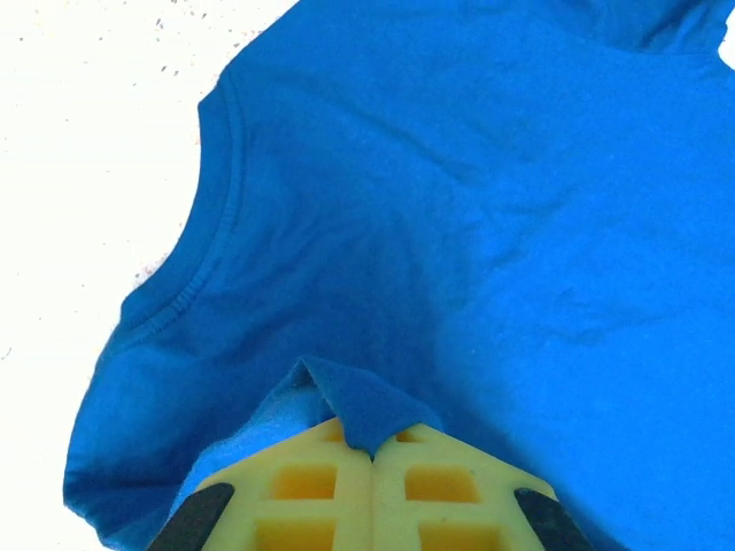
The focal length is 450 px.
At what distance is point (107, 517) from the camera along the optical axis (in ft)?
0.692

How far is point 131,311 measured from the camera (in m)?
0.221

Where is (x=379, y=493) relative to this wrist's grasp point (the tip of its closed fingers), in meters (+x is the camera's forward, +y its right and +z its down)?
(-0.029, 0.000, -0.003)

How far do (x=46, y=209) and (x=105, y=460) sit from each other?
5.21 inches

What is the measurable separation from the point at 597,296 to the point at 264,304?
0.637 ft

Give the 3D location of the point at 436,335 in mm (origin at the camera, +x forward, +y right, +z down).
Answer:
(251, 39, 34)

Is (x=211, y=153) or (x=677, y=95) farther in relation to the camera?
(x=677, y=95)

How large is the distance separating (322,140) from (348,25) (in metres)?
0.070

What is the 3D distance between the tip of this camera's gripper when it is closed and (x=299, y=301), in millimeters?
155

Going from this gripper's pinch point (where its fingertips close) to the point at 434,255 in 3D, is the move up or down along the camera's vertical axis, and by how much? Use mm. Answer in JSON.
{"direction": "up", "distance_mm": 45}

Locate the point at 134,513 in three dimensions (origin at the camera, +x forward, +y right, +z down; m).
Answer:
(0.213, -0.112, 0.115)

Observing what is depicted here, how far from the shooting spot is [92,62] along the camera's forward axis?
23.7 cm

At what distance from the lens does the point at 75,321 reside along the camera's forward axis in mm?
230

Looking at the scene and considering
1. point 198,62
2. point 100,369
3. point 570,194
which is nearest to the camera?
point 100,369

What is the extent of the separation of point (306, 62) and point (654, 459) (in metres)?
0.307

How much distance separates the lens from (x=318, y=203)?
24.6 cm

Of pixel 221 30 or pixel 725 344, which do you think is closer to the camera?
pixel 221 30

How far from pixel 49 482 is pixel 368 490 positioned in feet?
0.783

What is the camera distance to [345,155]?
24.9 cm

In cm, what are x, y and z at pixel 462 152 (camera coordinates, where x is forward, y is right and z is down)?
(25.9, 5.5, -7.1)

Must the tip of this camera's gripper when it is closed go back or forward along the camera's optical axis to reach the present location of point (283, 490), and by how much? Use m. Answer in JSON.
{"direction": "back", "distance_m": 0.023}

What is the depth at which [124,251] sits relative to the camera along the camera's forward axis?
0.235 metres

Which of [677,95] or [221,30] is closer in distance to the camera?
[221,30]

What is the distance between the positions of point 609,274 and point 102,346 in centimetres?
28.8

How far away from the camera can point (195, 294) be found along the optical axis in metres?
0.233

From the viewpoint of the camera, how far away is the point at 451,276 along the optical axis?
253 millimetres

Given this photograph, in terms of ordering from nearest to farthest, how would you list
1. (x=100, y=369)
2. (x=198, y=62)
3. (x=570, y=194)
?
(x=100, y=369) → (x=198, y=62) → (x=570, y=194)
